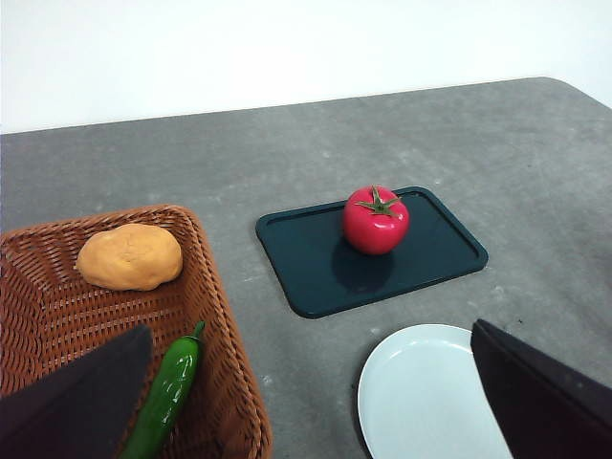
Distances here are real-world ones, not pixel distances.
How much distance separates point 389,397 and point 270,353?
11.9 centimetres

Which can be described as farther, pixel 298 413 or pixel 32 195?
pixel 32 195

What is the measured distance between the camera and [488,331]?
11.2 centimetres

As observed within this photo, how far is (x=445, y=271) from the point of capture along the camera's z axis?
20.79 inches

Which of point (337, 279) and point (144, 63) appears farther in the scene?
point (144, 63)

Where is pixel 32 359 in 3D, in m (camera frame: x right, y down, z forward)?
(-0.243, 0.112, 0.378)

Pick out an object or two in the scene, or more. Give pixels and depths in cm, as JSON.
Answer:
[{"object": "tray", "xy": [430, 252], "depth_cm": 54.9}, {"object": "green pepper", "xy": [169, 392], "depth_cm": 34.5}, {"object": "tomato", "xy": [375, 218], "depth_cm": 49.6}]

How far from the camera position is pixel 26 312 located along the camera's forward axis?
0.400 metres

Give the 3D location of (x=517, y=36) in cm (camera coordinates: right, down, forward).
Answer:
(43.8, -41.4, 93.5)

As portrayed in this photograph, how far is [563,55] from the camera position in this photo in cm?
103.1

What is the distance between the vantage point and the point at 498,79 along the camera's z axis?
998 millimetres

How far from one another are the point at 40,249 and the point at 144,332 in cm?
37.9

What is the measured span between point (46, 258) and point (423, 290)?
1.319 feet

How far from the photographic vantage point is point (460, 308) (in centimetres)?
49.4

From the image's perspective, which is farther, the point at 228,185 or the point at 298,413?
the point at 228,185

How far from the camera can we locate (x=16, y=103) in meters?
0.617

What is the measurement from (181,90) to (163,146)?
0.369ft

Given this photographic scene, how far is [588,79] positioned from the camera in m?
1.131
